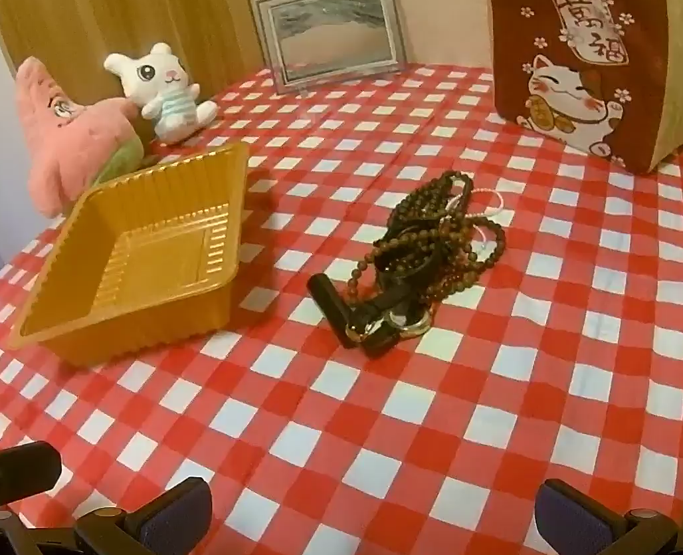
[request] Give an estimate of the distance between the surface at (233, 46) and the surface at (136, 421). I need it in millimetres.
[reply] About 786 millimetres.
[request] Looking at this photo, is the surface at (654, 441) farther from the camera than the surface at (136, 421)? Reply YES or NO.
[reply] NO.
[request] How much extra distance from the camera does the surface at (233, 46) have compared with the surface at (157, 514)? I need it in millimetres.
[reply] About 793 millimetres.
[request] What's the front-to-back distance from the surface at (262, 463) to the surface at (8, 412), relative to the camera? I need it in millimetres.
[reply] About 78 millimetres.
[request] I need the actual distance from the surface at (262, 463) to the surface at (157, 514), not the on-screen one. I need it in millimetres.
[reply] About 209 millimetres.
